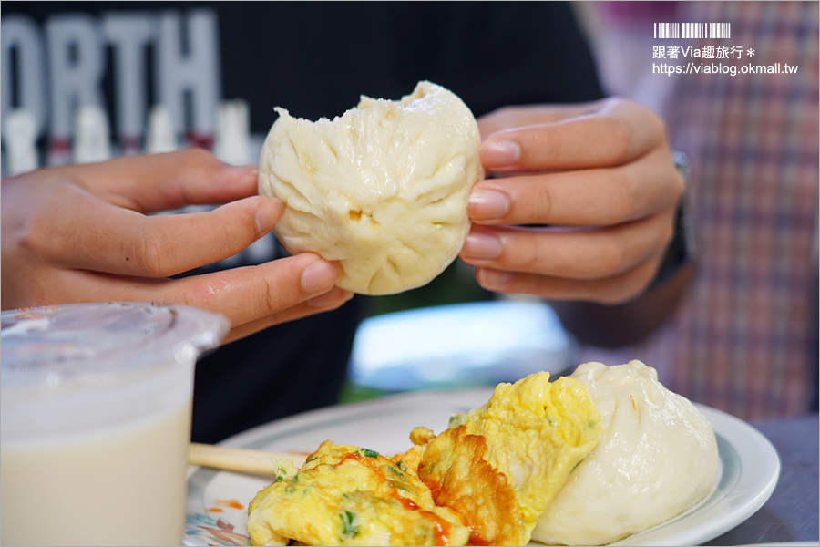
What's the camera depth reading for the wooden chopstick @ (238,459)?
About 339 mm from the camera.
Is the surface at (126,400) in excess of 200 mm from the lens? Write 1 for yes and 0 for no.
1
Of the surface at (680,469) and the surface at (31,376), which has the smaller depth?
The surface at (31,376) is closer to the camera.
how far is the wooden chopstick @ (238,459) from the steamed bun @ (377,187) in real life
Somewhere around 111 mm.
